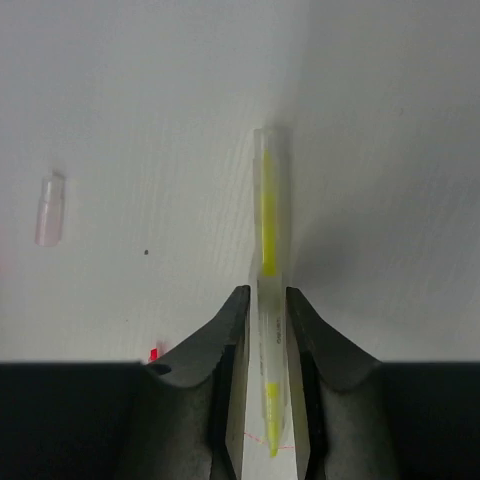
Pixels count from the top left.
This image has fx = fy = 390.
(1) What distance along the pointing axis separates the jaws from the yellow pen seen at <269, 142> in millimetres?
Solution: 36mm
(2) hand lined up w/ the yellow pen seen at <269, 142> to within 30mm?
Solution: No
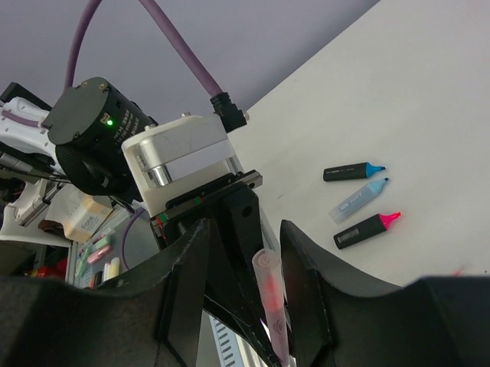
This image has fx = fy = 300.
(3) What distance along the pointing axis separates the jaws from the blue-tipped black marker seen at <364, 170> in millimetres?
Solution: 240mm
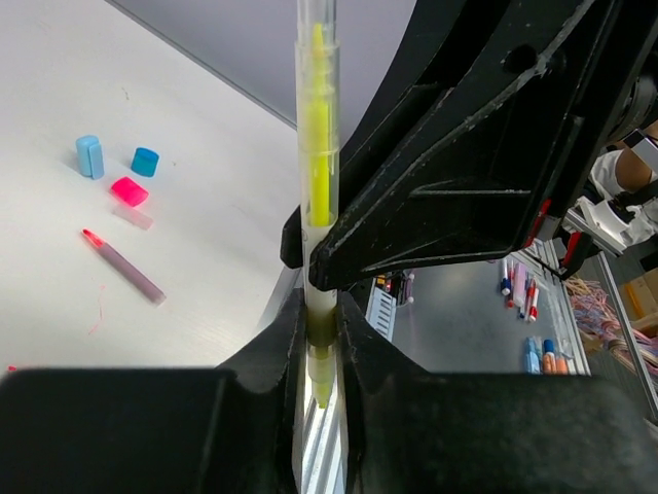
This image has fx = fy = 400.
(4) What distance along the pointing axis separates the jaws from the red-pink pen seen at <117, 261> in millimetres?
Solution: 164mm
